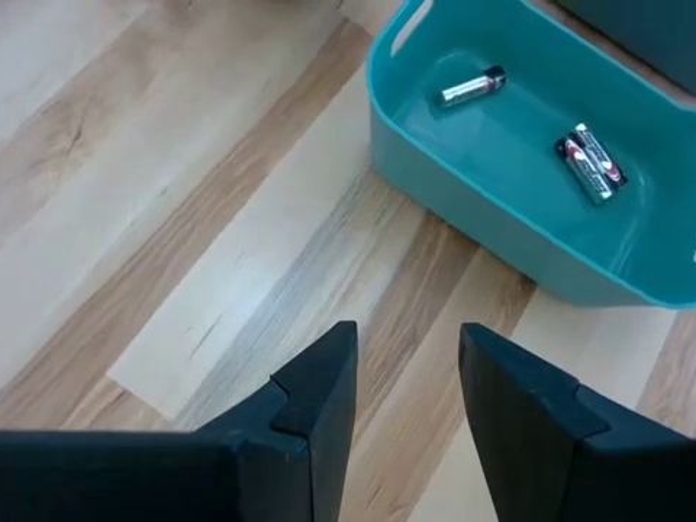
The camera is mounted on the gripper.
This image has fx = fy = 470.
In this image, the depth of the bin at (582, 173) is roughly 292 millimeters.
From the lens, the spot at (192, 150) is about 284 millimeters away.
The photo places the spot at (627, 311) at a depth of 281 millimeters.
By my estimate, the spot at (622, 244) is 291 millimeters from the camera.
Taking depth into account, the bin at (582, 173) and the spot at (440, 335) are 140 millimeters apart.
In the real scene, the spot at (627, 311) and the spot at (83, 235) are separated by 322 millimeters, point to point.
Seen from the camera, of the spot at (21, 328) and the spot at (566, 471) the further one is the spot at (21, 328).
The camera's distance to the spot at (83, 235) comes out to 266 millimeters.
